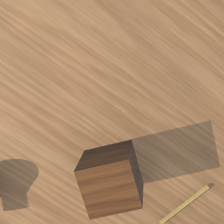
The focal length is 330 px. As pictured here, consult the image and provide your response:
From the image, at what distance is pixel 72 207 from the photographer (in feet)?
1.153

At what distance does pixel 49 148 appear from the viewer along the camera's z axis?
33.7cm

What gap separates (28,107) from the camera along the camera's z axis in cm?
32.8

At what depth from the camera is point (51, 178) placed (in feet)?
1.132

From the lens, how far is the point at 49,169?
0.343 metres

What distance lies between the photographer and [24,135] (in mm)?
336

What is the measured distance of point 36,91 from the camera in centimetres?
32.3

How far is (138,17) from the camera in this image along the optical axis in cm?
29.5

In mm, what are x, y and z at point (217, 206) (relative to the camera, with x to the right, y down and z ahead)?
(111, 99, 334)

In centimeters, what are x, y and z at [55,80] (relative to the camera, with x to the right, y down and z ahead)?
(-5.2, -2.9, 31.8)

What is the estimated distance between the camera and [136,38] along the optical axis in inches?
11.79

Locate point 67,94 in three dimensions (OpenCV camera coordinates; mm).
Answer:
(-41, -16, 320)
